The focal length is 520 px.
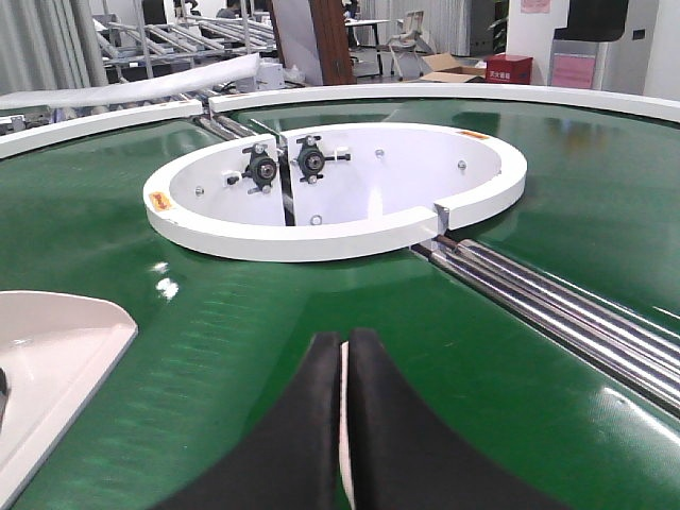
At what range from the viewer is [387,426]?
8.0 cm

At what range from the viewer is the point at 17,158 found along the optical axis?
120.2cm

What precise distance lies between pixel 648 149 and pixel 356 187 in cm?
58.5

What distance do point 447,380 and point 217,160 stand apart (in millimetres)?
719

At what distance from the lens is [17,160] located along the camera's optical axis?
118.3 cm

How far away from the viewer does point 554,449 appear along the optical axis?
1.255 feet

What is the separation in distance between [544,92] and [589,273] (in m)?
1.008

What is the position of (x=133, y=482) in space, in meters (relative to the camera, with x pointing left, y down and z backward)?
(0.146, 0.174, -0.375)

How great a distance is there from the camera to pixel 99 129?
138.3 cm

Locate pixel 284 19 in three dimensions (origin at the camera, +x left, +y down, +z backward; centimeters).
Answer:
(23.4, -92.0, -223.3)

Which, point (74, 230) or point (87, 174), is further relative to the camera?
point (87, 174)

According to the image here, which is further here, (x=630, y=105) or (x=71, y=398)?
(x=630, y=105)

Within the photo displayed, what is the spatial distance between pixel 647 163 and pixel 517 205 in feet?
1.063

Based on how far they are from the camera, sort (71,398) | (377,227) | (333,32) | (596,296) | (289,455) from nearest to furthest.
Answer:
1. (289,455)
2. (71,398)
3. (596,296)
4. (377,227)
5. (333,32)

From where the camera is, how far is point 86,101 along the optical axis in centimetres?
189.7

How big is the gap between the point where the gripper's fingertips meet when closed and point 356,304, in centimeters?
45.5

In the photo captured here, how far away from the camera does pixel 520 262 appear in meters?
0.645

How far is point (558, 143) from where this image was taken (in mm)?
1104

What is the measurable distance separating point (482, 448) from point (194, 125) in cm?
124.1

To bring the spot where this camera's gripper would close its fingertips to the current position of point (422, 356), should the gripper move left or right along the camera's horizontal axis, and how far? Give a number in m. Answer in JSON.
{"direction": "right", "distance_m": 0.076}

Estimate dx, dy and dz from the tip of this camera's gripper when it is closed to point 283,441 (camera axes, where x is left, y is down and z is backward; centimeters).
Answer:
(0.8, -0.1, 4.6)

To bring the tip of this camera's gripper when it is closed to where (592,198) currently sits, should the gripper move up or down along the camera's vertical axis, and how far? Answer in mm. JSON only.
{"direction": "up", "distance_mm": 90}

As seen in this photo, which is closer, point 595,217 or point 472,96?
point 595,217

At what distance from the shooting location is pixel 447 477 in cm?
6.6

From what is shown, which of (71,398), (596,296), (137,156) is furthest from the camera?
(137,156)

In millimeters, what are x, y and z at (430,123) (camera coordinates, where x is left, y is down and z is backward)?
(-233, -290, -1343)

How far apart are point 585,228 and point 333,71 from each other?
5.033 ft
